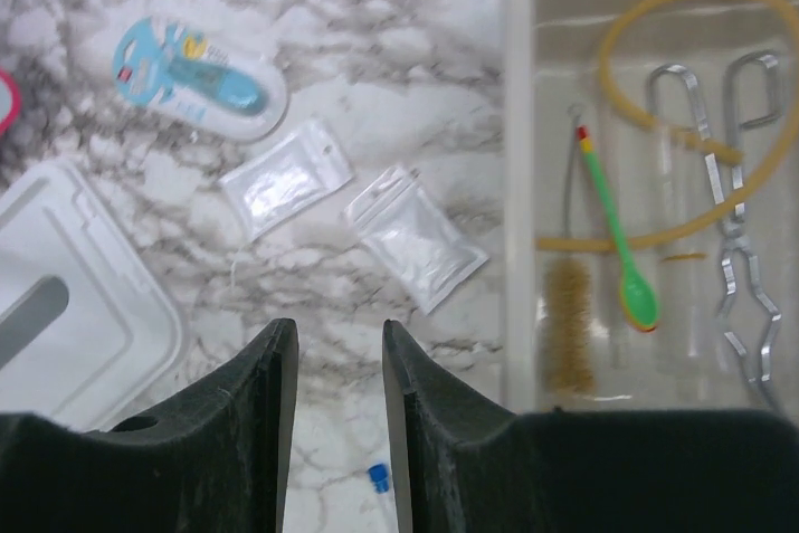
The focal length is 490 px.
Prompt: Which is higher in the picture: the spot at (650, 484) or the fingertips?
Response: the fingertips

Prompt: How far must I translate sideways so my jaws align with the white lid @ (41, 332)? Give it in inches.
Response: left 10.0 in

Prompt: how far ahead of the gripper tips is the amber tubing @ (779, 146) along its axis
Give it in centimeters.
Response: 17.1 cm

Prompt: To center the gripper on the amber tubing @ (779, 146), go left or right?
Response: right

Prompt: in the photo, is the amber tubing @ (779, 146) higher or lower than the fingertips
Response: higher

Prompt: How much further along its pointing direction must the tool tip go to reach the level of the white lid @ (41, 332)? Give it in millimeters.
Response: 132 mm

